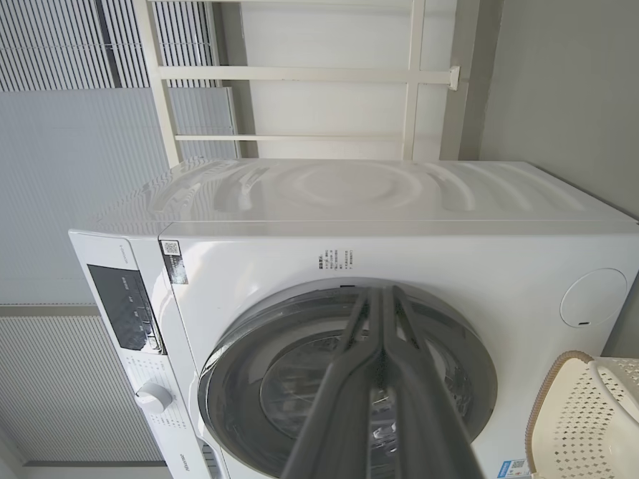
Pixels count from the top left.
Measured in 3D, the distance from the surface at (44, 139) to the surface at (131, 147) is 24.2 centimetres.
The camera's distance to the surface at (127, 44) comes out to 93.4 centimetres.
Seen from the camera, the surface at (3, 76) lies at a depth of 100.8 centimetres.
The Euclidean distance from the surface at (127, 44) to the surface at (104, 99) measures 15.6 centimetres.
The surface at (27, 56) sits 97.8 centimetres from the camera.
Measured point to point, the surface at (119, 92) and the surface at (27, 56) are 25.3 centimetres apart.
